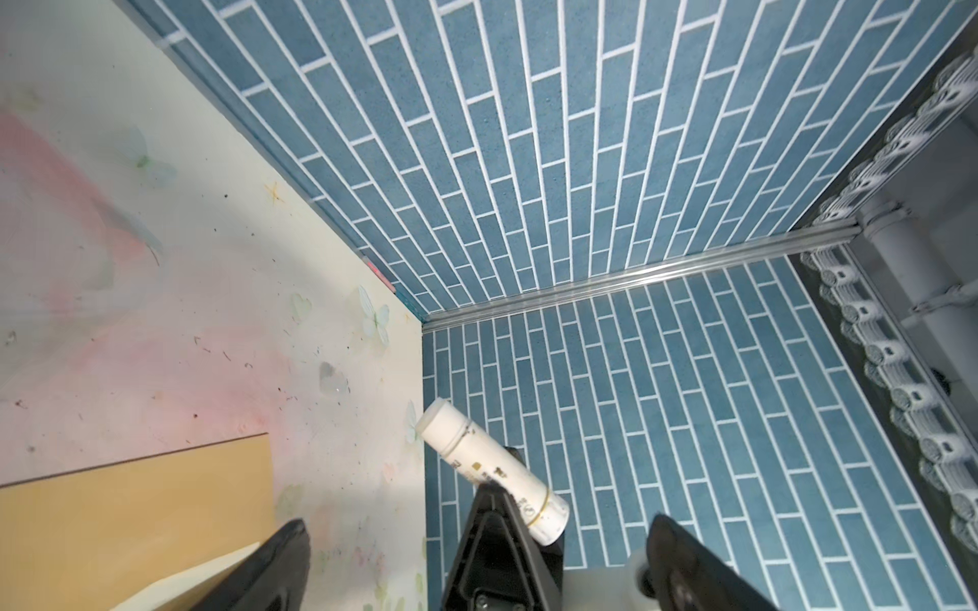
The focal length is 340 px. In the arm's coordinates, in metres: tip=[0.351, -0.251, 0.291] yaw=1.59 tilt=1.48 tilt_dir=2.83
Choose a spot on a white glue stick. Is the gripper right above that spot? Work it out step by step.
White glue stick: pixel (456, 438)
Going straight down, the gripper lands: left of the image
Offset right in the image ~ 0.061 m
Offset up in the image ~ 0.061 m
Image right, in the arm's axes = (cos(yaw), sin(yaw)) = (cos(1.59), sin(1.59)) = (-0.019, 1.000)
Image up, in the arm's axes = (-sin(yaw), cos(yaw)) = (-1.000, -0.019)
Move = offset right * image right + offset up * image up = 0.061 * (-0.019, 1.000) + 0.061 * (-1.000, -0.019) = (-0.062, 0.060) m
Goal = tip + move = (0.351, -0.251) + (-0.062, 0.060) = (0.289, -0.191) m
Length of the move = sqrt((-0.062)**2 + 0.060**2) = 0.086 m
Lined up (within 0.02 m)? 0.086 >= 0.02, so no
